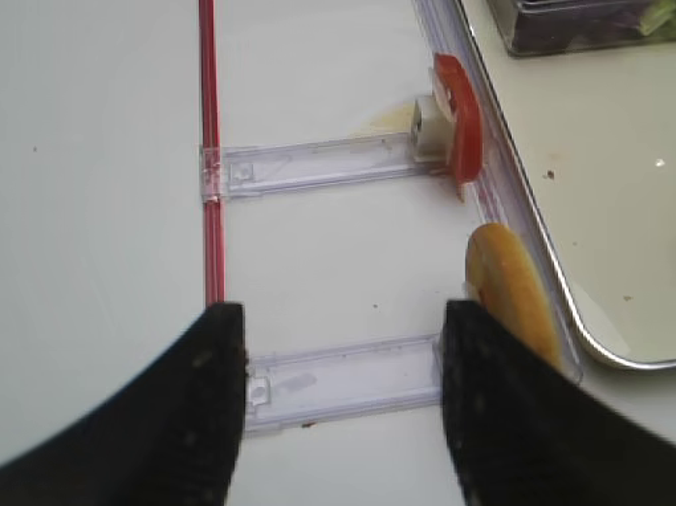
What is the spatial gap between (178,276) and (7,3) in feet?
0.948

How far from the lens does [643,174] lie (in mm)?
397

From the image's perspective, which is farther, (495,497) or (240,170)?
(240,170)

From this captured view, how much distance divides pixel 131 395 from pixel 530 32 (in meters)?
0.413

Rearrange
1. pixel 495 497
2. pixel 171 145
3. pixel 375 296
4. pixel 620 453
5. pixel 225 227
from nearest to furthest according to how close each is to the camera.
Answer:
pixel 620 453 → pixel 495 497 → pixel 375 296 → pixel 225 227 → pixel 171 145

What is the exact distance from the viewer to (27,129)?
0.428 metres

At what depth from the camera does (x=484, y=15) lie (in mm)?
470

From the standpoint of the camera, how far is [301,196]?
396 millimetres

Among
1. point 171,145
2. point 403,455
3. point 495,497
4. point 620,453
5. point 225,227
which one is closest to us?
point 620,453

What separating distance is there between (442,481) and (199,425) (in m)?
0.250

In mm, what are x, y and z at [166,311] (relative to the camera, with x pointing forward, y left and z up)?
(361, 94, -32)

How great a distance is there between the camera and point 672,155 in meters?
0.403

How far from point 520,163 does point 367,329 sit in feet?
0.437

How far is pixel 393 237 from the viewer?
380 mm

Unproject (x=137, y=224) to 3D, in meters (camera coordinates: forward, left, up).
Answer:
(0.390, 0.120, 0.017)

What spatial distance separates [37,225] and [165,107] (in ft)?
0.366

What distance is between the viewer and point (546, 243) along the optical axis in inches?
13.93

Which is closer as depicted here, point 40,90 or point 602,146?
point 602,146

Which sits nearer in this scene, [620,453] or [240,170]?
[620,453]

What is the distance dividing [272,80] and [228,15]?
7.7 cm

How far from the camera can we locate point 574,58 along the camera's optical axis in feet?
1.463

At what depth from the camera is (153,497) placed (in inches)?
2.69

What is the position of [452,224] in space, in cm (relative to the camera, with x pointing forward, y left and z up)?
(38.4, -6.8, 1.7)
